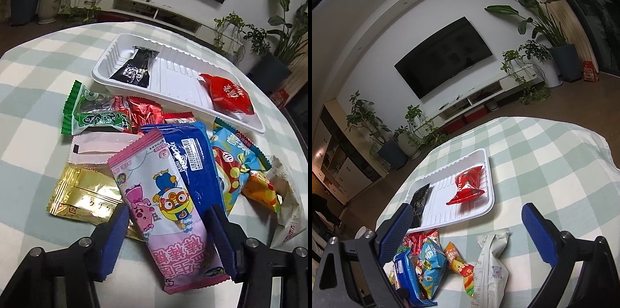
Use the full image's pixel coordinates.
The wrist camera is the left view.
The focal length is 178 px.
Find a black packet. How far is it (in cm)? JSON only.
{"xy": [135, 70], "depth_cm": 23.2}
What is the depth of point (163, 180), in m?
0.127
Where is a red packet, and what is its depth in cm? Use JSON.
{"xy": [229, 97], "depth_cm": 28.8}
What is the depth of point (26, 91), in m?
0.161
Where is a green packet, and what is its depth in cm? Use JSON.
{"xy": [93, 114], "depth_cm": 16.9}
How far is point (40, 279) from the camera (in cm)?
4.8
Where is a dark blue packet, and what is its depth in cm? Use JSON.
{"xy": [194, 163], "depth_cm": 13.7}
